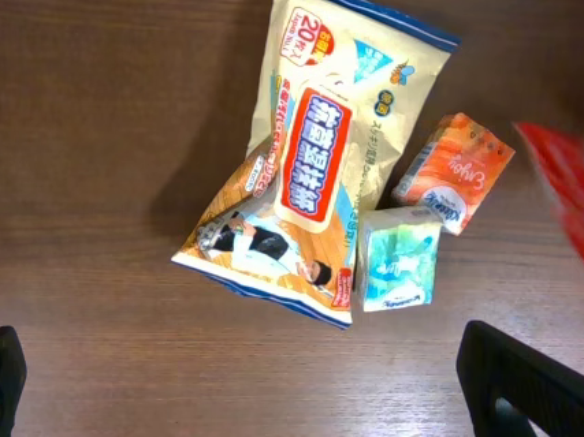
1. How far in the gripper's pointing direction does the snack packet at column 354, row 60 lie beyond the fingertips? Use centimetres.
24.1
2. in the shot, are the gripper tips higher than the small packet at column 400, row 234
no
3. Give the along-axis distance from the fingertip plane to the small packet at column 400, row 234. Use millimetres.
187
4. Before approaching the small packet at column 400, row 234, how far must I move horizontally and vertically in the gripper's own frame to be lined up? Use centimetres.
10.6 right, 8.6 down
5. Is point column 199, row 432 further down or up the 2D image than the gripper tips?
down
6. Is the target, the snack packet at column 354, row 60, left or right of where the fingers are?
right
